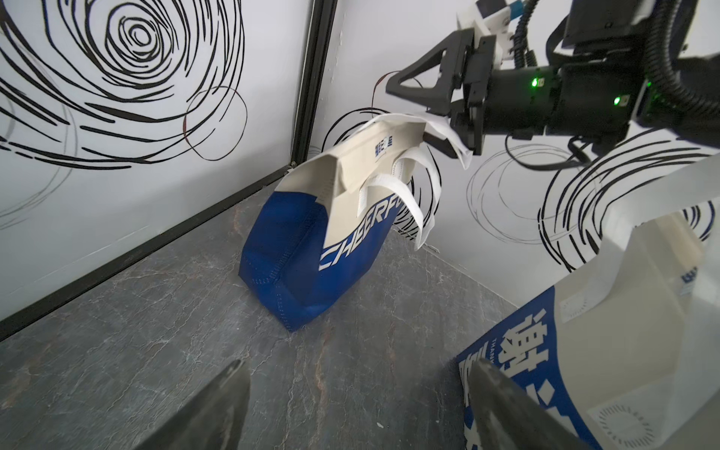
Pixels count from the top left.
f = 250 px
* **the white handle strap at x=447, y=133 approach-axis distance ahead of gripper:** 0.21 meters.
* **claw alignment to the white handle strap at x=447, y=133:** Right by 0.09 meters, then up by 0.05 meters.
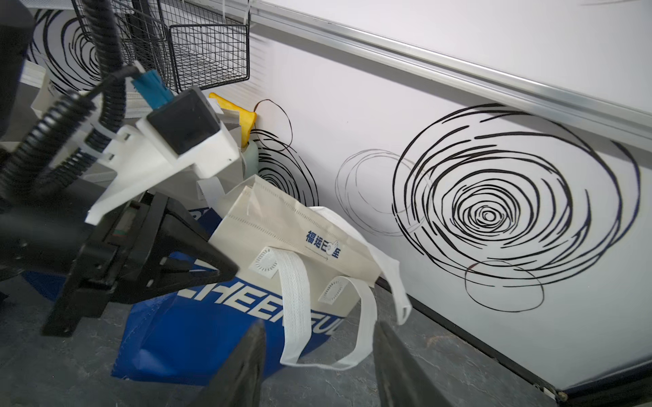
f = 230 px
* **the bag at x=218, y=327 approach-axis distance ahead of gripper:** 0.10 meters.
